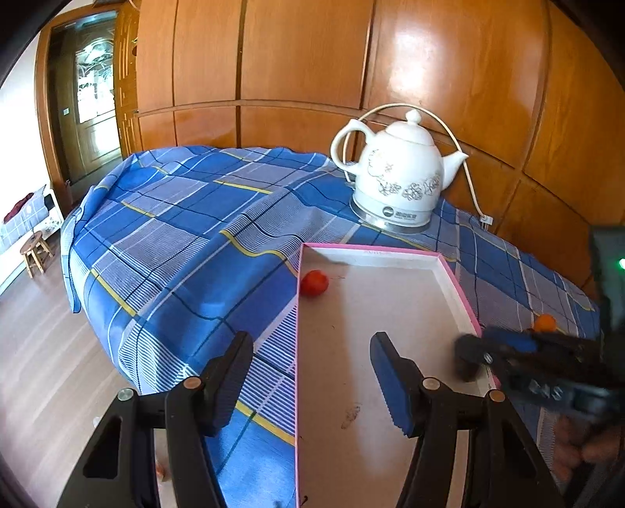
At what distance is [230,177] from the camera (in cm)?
48.9

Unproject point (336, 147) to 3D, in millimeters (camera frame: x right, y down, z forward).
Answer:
(42, -206, 357)

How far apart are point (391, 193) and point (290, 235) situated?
165 millimetres

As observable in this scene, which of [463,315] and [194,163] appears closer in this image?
[463,315]

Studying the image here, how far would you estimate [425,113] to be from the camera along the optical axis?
386mm

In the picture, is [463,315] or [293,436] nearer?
[293,436]

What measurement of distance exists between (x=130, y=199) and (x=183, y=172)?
0.520 ft

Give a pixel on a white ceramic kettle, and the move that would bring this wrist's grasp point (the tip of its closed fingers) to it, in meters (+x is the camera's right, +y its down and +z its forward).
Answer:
(398, 176), offset (0.129, -0.176, 0.186)

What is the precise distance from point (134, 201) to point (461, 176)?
28.67 inches

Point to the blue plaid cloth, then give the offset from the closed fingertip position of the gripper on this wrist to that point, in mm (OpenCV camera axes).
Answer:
(175, 234), offset (-210, -94, 200)

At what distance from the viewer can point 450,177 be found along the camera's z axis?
13.22 inches

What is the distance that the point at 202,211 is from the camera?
380 mm

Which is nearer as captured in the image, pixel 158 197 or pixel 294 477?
pixel 294 477

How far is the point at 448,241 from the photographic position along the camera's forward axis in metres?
0.364

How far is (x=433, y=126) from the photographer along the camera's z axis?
39.4cm

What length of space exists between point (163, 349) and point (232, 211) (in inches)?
10.29

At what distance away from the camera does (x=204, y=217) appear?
0.367 m

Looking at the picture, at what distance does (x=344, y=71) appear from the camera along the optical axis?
0.404 meters

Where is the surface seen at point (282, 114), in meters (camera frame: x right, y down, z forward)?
(-0.076, -0.426, 0.546)
